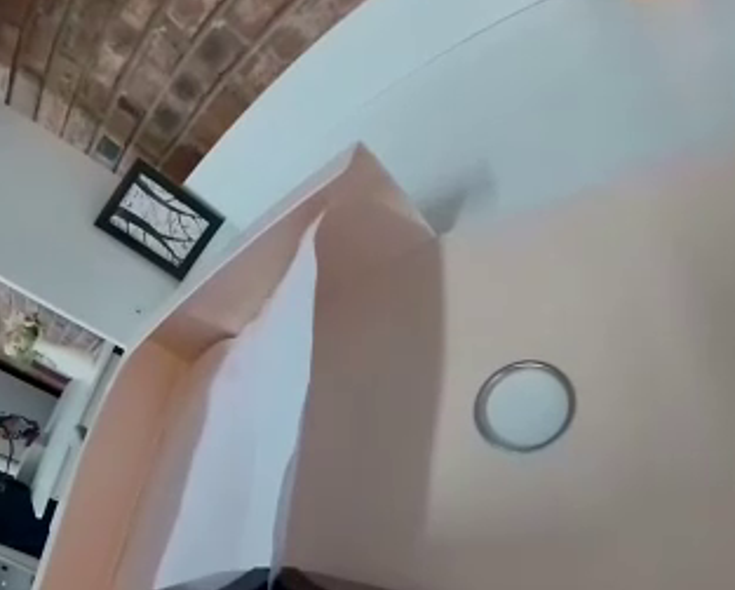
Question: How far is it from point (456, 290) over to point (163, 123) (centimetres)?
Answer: 54.9

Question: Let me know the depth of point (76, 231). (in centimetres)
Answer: 40.0

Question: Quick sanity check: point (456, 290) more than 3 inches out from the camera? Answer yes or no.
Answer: Yes

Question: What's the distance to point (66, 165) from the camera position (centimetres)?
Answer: 41.6

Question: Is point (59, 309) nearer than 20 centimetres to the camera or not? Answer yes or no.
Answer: No

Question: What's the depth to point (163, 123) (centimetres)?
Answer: 49.1

